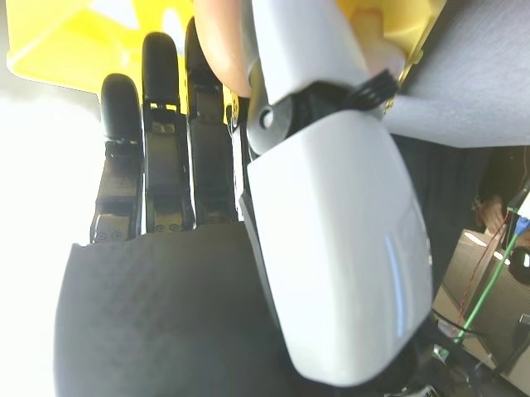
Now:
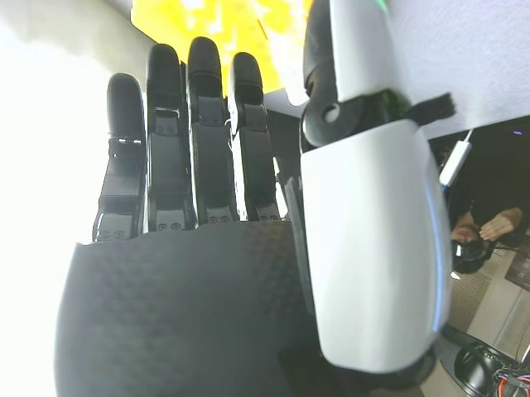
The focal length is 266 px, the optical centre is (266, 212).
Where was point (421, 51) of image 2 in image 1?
[481, 49]
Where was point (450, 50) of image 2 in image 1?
out of view
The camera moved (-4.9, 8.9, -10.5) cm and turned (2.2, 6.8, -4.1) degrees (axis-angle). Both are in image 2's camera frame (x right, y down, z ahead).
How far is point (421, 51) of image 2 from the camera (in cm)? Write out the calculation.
Match in image 1: (481, 49)
Lens distortion: too large to triangulate
Depth by eye ≈ 26.3 cm
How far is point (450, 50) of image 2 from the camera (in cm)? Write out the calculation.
Match in image 1: out of view, so can't triangulate
Depth by eye ≈ 24.2 cm
